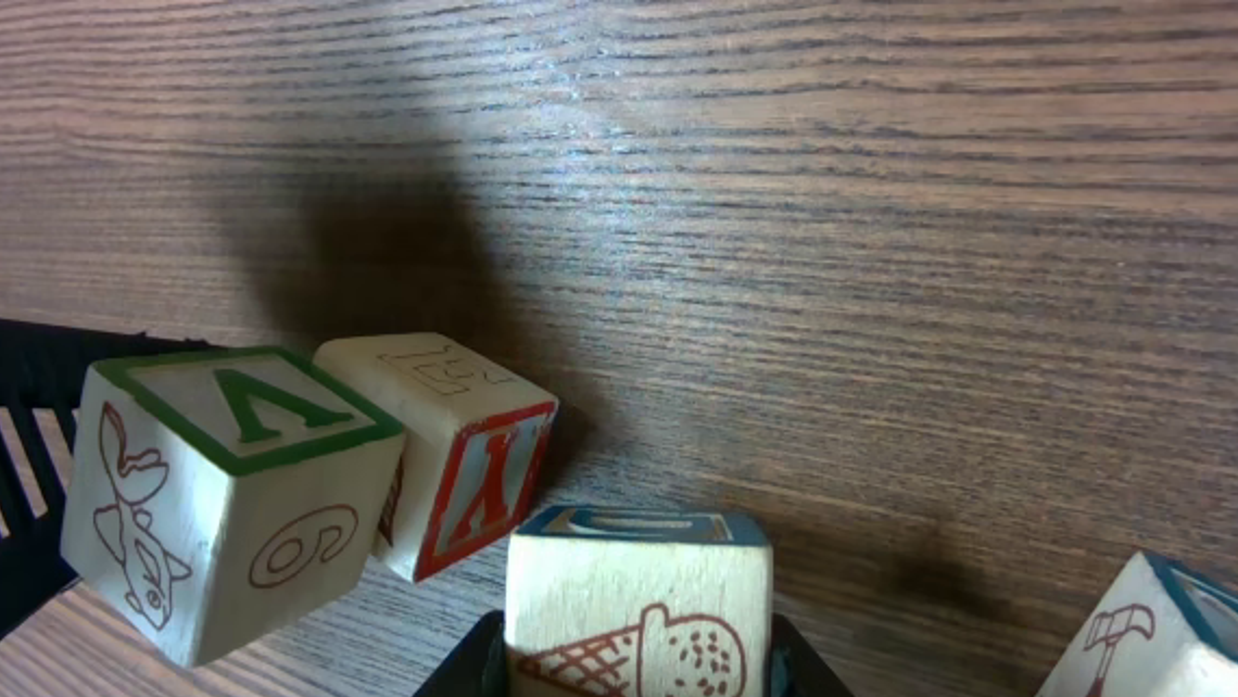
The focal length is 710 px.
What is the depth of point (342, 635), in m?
0.166
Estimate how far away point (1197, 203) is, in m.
0.086
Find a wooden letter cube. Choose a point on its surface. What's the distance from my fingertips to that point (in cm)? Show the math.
Where the fingertips would meet: at (637, 647), depth ≈ 9.5 cm
Wooden letter cube: at (237, 454), depth ≈ 8.4 cm
Forward = object depth - fingertip depth = 8.4 - 9.5 = -1.1 cm
Right of the fingertips ≈ -4.8 cm
Down from the fingertips ≈ -2.7 cm
Straight-line distance = √(forward² + right² + down²) = √((-1.1)² + (-4.8)² + (-2.7)²) = 5.6 cm
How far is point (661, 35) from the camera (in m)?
0.113
